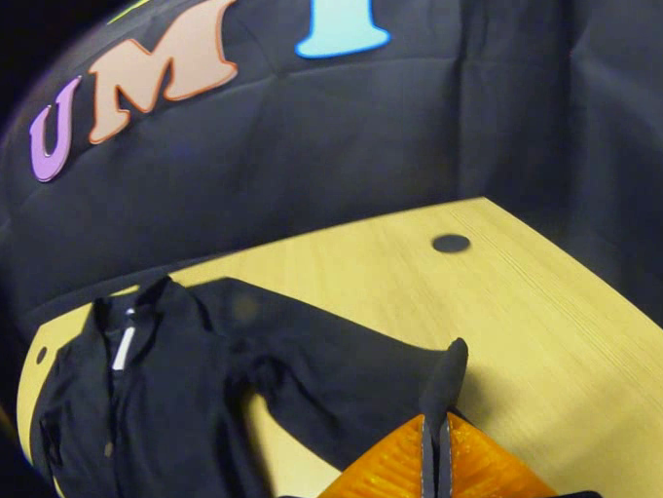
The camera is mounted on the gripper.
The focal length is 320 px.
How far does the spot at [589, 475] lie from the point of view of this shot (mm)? I'd say 104 millimeters.
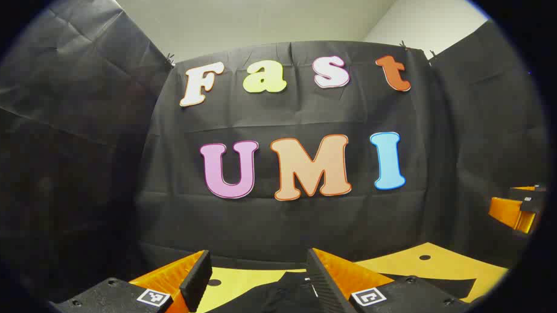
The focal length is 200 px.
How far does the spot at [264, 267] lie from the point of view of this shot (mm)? I'd say 727 millimeters.
